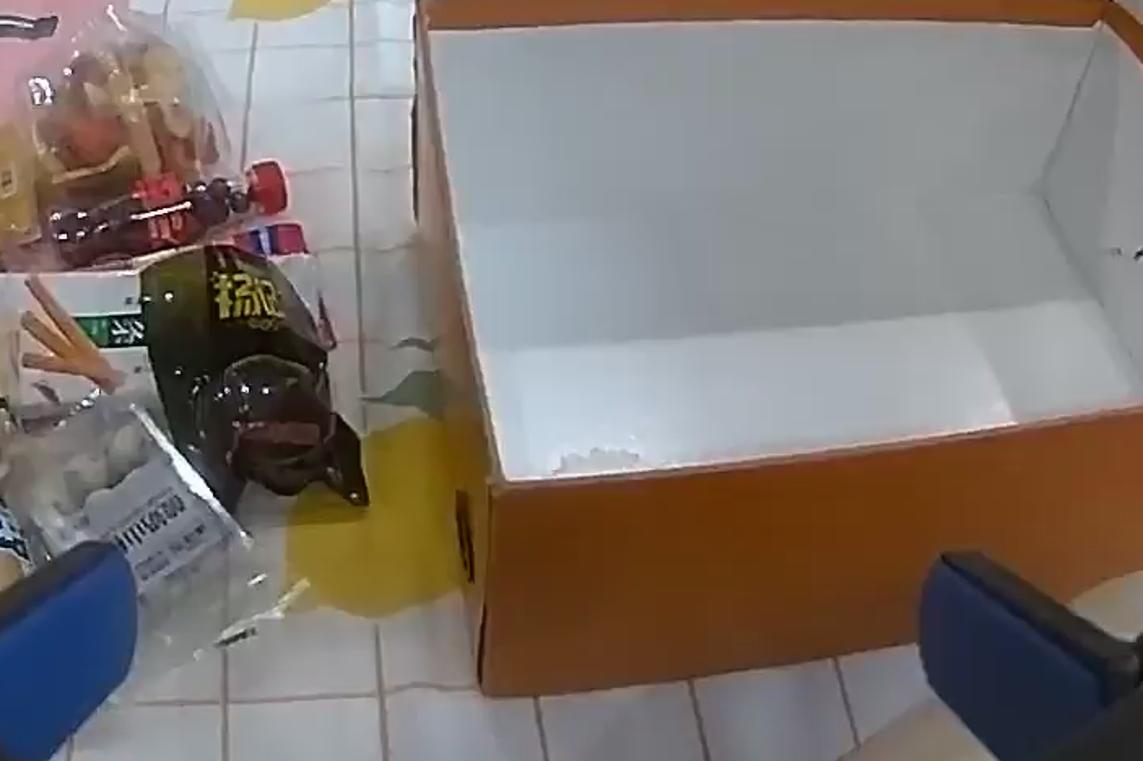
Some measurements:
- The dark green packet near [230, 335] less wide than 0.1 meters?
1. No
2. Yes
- 2
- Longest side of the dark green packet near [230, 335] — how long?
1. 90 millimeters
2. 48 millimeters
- 1
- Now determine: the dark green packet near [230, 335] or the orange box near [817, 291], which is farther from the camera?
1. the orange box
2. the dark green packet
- 1
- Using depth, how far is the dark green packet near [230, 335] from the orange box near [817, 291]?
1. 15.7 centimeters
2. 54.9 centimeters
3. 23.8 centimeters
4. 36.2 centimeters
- 3
